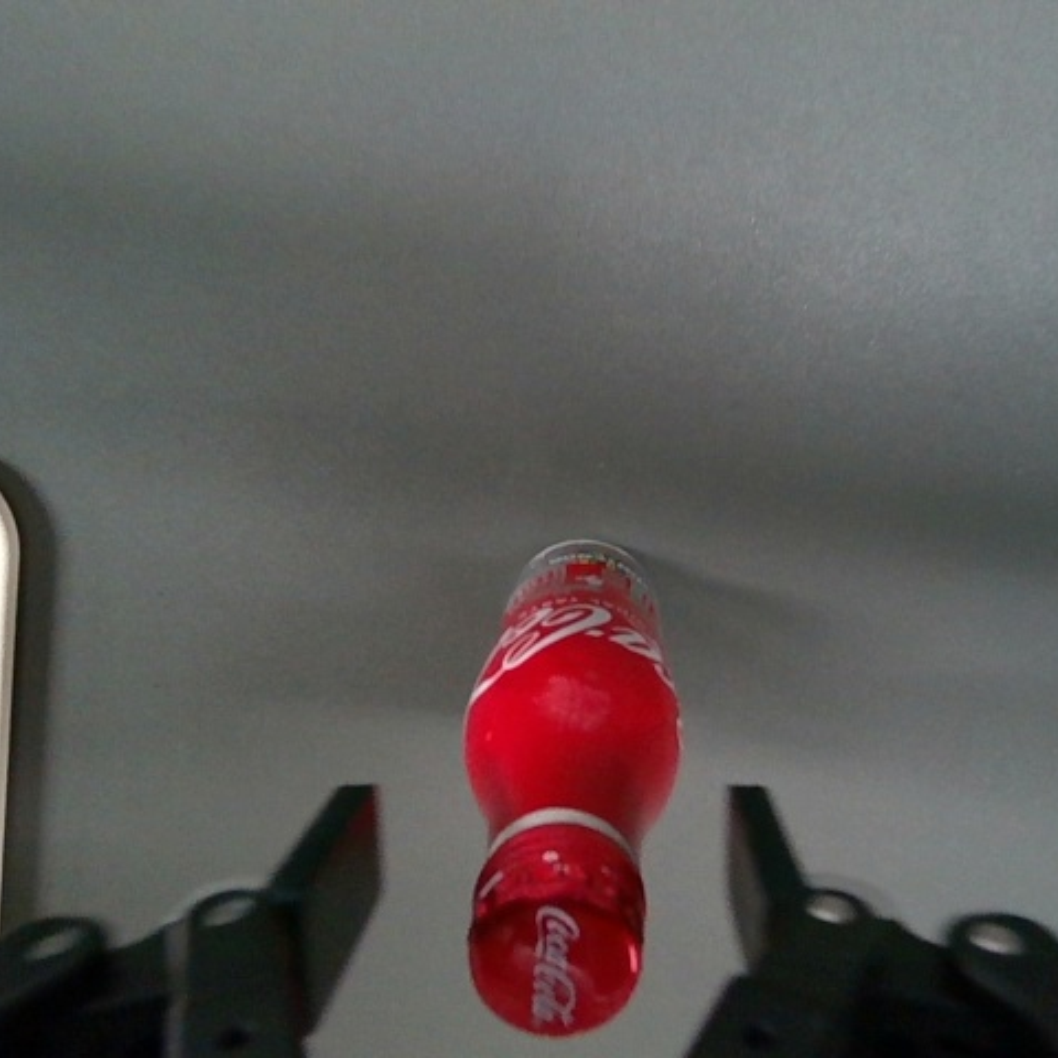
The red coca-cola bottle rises 7.4 in from the table.
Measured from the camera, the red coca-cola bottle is 6.7 in away.
